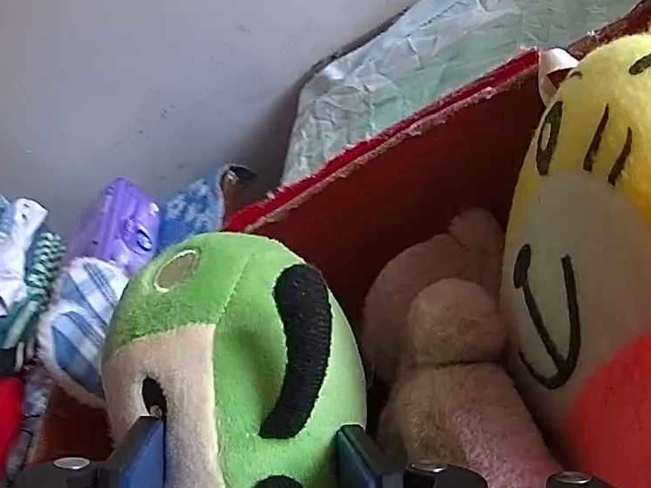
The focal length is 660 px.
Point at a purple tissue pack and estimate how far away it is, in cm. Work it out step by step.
Position in the image: (116, 229)
Endpoints: (85, 213), (158, 236)
Span in pixels = √((158 − 85)² + (236 − 213)²) = 77 px
Physical span ≈ 8.3 cm
Depth = focal length × physical span ÷ span in pixels = 660 × 8.3 ÷ 77 = 71.1 cm
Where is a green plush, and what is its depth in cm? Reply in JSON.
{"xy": [229, 336], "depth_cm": 14.0}
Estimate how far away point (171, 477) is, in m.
0.132
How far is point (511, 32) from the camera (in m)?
0.441
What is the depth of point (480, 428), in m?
0.151
